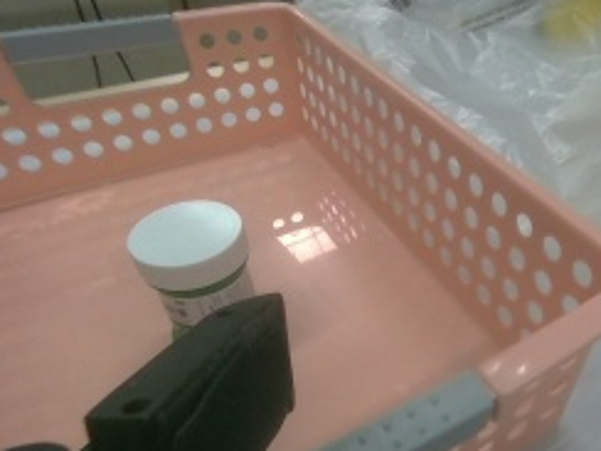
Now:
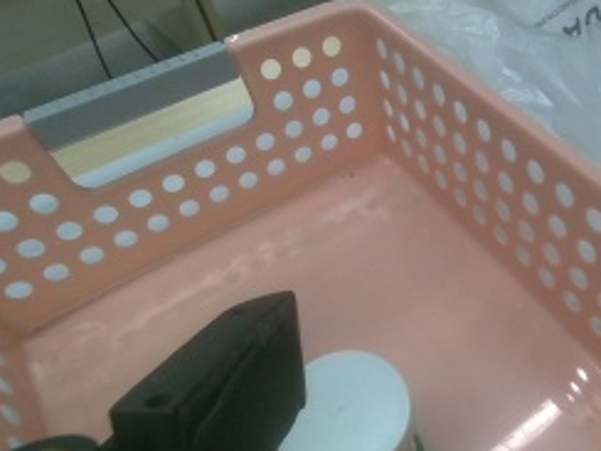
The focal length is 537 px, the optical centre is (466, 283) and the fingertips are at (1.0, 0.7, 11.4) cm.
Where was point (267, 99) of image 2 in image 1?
[201, 66]
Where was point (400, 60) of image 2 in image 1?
[318, 53]
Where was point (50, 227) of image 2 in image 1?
out of view
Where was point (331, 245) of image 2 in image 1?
[240, 189]
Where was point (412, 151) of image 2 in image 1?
[325, 130]
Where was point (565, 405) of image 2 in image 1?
[396, 301]
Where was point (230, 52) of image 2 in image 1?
[173, 22]
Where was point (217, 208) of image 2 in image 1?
[148, 149]
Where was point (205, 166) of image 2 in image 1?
[142, 109]
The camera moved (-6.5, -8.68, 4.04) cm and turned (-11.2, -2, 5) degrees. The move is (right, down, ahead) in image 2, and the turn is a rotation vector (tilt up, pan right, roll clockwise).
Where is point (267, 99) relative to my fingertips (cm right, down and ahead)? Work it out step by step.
In image 1: (201, 66)
Lens distortion: small
Corrected for the turn = (201, 66) rotated by (11.2, 2, -5) degrees = (174, -36)
Disparity in y = -36 - 99 = -135 px
Pixels from centre = -36 - 283 = -319 px
Depth = (focal length * move down - pixels from centre * move ahead) / disparity = (537 * (-8.68) - (-319) * 4.04) / (-135) = (-4661.16 - (-1288.76)) / (-135) = -3372.4 / (-135) = 25.0 cm
Right of the camera = (x - centre x) * depth / focal length = (267 - 466) * 25.0 / 537 = -9.3 cm
Down from the camera = (y - centre y) * depth / focal length = (99 - 283) * 25.0 / 537 = -8.6 cm
Offset = (right, down, depth) - fingertips = (-9.3, -8.6, 25.0) - (1.0, 0.7, 11.4) = (-10.3, -9.3, 13.6) cm
Between the fingers? no
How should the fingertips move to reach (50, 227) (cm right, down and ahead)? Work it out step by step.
In image 1: out of view, so can't triangulate
Estimated depth ≈ 22.0 cm
Right of the camera ≈ -17.3 cm
Down from the camera ≈ -2.3 cm
Offset = (right, down, depth) - fingertips = (-17.3, -2.3, 22.0) - (1.0, 0.7, 11.4) = (-18.3, -3.0, 10.6) cm
Between the fingers? no
